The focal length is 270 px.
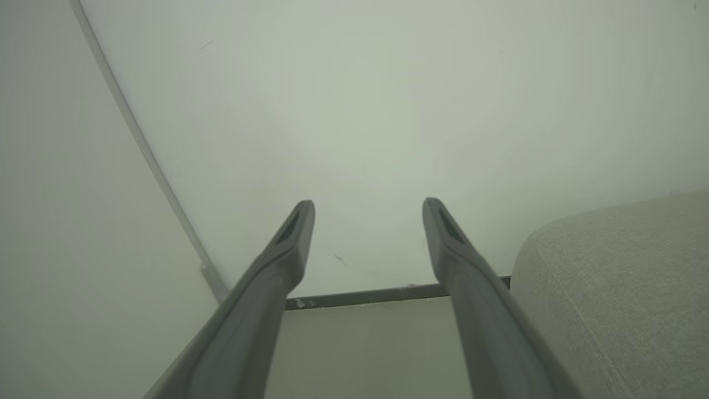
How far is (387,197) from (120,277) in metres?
0.72

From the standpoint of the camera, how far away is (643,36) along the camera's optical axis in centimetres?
46.1

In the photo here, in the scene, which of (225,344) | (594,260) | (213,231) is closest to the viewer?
(225,344)

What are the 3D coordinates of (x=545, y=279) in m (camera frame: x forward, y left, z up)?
(0.354, -0.248, -0.075)

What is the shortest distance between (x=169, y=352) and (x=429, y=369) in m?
0.72

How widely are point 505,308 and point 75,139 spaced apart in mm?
962

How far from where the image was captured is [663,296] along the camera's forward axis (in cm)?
24.0

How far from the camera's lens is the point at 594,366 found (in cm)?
24.2

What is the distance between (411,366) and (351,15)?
0.79 metres

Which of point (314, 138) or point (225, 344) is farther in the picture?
point (314, 138)

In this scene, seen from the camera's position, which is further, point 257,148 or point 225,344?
point 257,148

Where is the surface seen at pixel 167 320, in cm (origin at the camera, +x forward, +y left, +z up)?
(78.3, 54.4, -28.6)

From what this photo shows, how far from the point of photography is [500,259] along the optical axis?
737mm

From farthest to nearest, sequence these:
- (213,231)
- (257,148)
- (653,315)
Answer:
(213,231) → (257,148) → (653,315)

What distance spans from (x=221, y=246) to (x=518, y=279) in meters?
0.87

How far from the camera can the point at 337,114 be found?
65.6 cm

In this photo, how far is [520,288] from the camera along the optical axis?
41.3cm

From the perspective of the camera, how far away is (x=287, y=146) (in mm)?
722

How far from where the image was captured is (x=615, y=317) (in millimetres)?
253

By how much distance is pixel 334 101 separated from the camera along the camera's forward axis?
64.2 cm

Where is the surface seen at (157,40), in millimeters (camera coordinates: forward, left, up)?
(672, 499, 458)

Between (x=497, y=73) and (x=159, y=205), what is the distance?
0.97 metres

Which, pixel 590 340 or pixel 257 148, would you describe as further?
pixel 257 148
